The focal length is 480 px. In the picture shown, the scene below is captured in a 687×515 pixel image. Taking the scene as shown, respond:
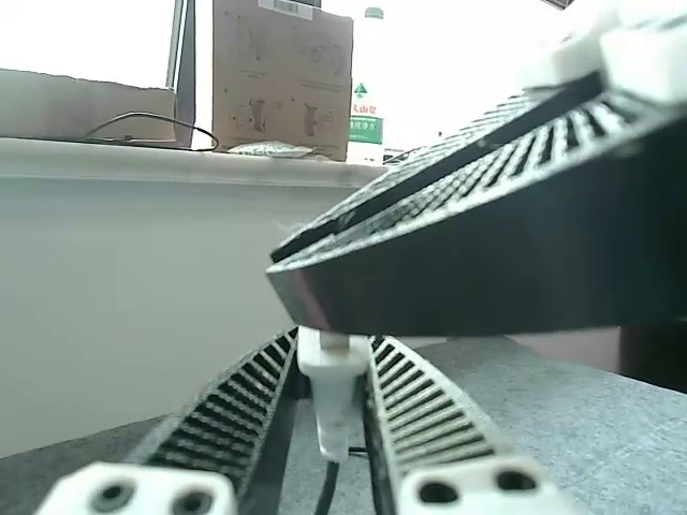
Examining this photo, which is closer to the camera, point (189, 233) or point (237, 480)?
point (237, 480)

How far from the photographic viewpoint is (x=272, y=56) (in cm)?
50.4

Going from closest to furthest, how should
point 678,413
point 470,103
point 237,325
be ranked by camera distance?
point 237,325
point 678,413
point 470,103

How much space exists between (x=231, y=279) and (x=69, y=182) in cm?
17.0

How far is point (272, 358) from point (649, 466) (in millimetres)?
499

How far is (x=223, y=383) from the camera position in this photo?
0.101 m

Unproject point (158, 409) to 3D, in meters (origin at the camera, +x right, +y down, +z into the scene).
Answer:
(-0.184, 0.150, 0.483)

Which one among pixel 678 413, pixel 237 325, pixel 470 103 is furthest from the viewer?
pixel 470 103

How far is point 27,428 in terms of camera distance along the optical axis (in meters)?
0.420

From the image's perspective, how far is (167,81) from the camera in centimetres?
66.0

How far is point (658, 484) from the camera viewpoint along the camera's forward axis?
0.433 m

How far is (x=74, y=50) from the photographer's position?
59.7cm

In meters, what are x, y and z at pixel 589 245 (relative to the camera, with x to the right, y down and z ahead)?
(0.038, -0.002, 0.075)

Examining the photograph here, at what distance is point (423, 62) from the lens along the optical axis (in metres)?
0.817

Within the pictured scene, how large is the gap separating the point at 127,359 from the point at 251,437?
418mm

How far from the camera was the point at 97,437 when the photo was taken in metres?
0.460

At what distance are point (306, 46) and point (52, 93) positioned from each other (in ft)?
0.825

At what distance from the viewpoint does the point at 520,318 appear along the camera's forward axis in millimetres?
81

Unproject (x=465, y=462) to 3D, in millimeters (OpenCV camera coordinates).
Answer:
(19, 33, 78)

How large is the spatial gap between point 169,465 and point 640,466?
52.3 cm

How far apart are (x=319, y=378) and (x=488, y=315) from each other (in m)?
0.047

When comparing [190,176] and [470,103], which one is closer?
[190,176]

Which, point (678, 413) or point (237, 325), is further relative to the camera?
point (678, 413)
